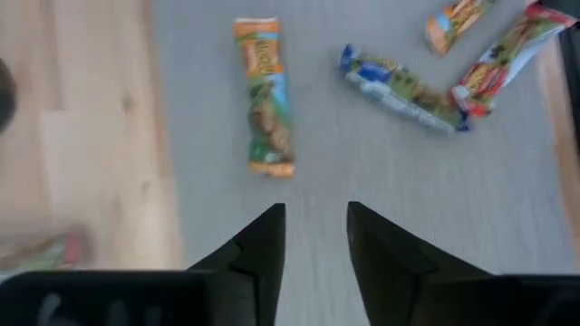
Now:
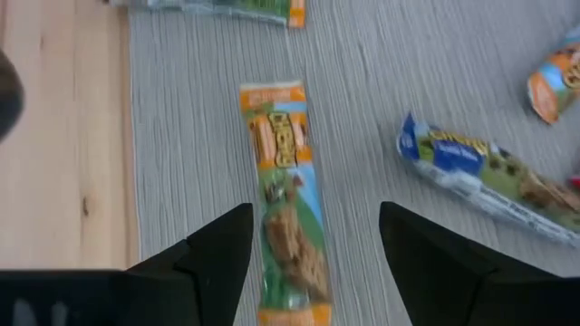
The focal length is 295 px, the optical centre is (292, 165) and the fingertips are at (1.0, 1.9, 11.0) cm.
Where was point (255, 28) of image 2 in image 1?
out of view
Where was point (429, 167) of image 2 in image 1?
[357, 77]
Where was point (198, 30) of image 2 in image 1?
out of view
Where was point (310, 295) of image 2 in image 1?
[279, 156]
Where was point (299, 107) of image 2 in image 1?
[274, 36]
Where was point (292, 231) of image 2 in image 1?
[269, 116]
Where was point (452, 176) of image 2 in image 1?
[372, 83]
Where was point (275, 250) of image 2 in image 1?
[258, 126]
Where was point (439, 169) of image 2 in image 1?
[363, 79]
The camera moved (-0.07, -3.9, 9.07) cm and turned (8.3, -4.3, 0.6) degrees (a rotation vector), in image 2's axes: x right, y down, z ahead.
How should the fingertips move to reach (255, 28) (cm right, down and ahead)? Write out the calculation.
Match in image 1: out of view, so can't triangulate
Depth by eye ≈ 19.5 cm
Right of the camera = (x - centre x) · depth / focal length = (255 - 292) · 19.5 / 295 = -2.4 cm
Down from the camera = (y - centre y) · depth / focal length = (28 - 165) · 19.5 / 295 = -9.1 cm
Offset = (right, down, depth) - fingertips = (-2.4, -9.1, 19.5) - (1.0, 1.9, 11.0) = (-3.4, -11.0, 8.5) cm
Between the fingers? no
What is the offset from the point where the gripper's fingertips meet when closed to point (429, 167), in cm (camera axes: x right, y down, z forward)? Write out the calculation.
Match in image 1: (357, 77)
Lens distortion: small
Corrected for the turn = (357, 77) rotated by (-8.3, 4.3, -0.6) degrees = (377, 120)
Shift in x = 377 - 429 = -52 px
Pixels from centre = 377 - 292 = 85 px
Depth = (focal length · move right - pixels from centre · move ahead) / shift = (295 · (-0.07) - 85 · 9.07) / (-52) = (-20.65 - 770.95) / (-52) = -791.6 / (-52) = 15.2 cm
Right of the camera = (x - centre x) · depth / focal length = (429 - 292) · 15.2 / 295 = 7.1 cm
Down from the camera = (y - centre y) · depth / focal length = (167 - 165) · 15.2 / 295 = 0.1 cm
Offset = (right, down, depth) - fingertips = (7.1, 0.1, 15.2) - (1.0, 1.9, 11.0) = (6.1, -1.8, 4.2) cm
Between the fingers? no
